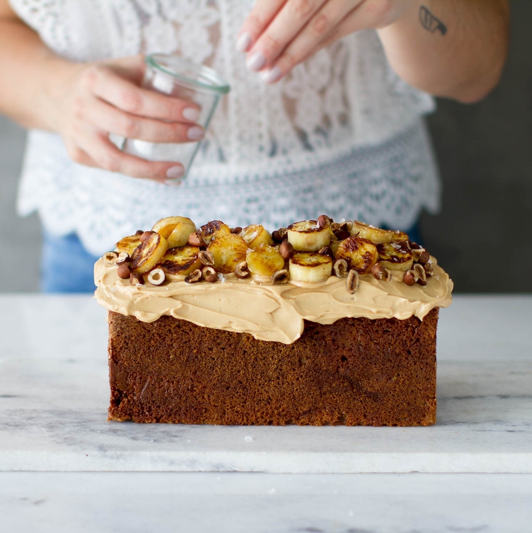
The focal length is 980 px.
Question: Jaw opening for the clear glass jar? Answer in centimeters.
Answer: 5.7

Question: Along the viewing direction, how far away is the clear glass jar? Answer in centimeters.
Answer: 71.3

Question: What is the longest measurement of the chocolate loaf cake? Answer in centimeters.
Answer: 20.8

